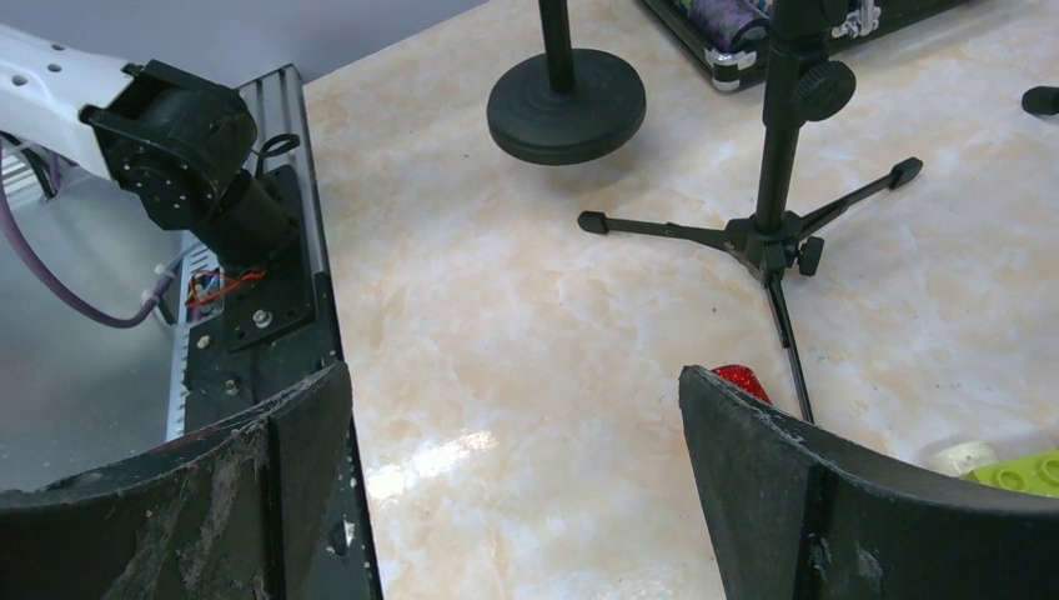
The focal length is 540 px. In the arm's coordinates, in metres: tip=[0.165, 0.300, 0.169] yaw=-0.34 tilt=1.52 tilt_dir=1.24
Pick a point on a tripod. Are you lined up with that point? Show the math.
Tripod: at (769, 240)
Where the gripper would land, going straight down: (593, 530)
Error right in the image ~ 0.113 m
Error up in the image ~ 0.128 m
Image right, in the arm's axes = (cos(yaw), sin(yaw)) = (cos(-0.34), sin(-0.34)) = (0.943, -0.333)
Image up, in the arm's axes = (-sin(yaw), cos(yaw)) = (0.333, 0.943)
Move = error right * image right + error up * image up = 0.113 * (0.943, -0.333) + 0.128 * (0.333, 0.943) = (0.149, 0.083) m
New position = tip + move = (0.165, 0.300) + (0.149, 0.083) = (0.314, 0.383) m
Distance to move = sqrt(0.149**2 + 0.083**2) = 0.171 m
Lined up (within 0.02 m)? 0.171 >= 0.02, so no
